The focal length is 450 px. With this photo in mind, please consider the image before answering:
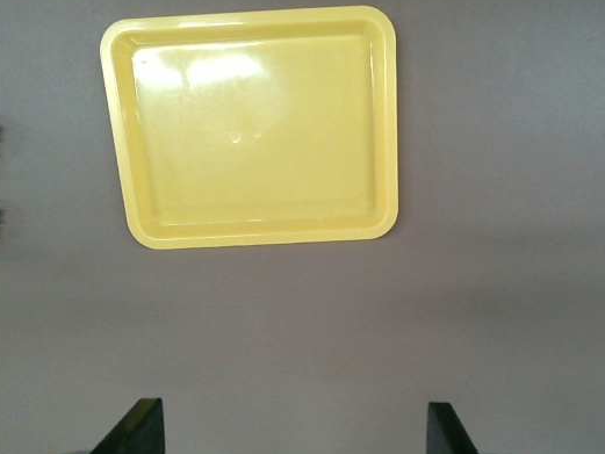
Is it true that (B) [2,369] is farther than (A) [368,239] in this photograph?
Yes

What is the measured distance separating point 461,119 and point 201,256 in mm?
373

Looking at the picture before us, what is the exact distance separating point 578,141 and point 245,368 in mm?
530

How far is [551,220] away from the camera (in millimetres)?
560

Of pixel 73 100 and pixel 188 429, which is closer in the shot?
pixel 73 100

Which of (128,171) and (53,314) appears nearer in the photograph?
(128,171)

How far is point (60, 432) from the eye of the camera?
672 millimetres

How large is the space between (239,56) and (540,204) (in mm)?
417

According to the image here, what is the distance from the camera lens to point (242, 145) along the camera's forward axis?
569mm

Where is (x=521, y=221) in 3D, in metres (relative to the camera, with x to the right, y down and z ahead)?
(0.283, -0.008, 0.563)

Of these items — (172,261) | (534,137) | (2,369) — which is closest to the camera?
(534,137)

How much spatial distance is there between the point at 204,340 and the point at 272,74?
1.190 ft

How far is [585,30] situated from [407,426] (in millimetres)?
565

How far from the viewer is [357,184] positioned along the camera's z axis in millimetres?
570

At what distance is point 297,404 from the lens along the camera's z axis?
63.7 centimetres

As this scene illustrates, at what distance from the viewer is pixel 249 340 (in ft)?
2.039

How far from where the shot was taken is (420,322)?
599mm

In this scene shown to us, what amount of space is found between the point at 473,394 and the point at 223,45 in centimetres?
56.9

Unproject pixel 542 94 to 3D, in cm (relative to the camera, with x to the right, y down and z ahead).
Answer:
(29.1, -16.0, 53.1)

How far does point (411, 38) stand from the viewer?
529mm

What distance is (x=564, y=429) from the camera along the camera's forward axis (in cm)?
61.8

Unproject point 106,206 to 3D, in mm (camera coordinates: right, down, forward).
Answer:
(-253, -26, 596)

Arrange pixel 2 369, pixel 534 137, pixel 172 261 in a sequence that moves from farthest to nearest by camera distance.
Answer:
pixel 2 369, pixel 172 261, pixel 534 137
